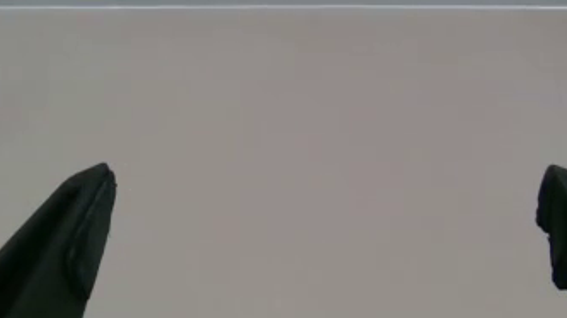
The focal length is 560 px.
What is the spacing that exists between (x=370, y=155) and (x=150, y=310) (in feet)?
0.737

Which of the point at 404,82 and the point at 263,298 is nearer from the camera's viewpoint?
the point at 263,298

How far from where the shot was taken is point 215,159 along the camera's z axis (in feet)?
1.493

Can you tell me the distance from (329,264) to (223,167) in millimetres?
128

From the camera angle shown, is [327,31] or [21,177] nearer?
[21,177]

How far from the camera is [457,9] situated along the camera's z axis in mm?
721

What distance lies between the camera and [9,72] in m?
0.567

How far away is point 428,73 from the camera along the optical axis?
58.3 cm

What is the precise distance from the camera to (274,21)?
2.279 feet

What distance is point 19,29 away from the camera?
663 millimetres

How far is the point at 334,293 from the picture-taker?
346 mm

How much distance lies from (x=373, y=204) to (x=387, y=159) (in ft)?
0.201

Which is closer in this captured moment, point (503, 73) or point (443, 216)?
point (443, 216)

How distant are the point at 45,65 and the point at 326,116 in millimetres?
299

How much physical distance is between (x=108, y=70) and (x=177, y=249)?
0.906 feet

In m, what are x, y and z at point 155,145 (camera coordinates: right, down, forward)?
(-0.107, -0.010, 0.468)

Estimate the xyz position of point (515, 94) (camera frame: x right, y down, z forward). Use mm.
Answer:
(229, -63, 548)

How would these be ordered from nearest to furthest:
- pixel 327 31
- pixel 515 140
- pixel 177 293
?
pixel 177 293
pixel 515 140
pixel 327 31

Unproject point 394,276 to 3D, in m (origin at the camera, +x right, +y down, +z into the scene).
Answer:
(0.073, 0.078, 0.359)

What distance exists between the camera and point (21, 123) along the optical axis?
1.595ft

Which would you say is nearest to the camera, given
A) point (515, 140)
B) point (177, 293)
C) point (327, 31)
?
point (177, 293)

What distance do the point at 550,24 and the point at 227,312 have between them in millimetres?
562

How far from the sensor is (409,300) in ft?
1.127
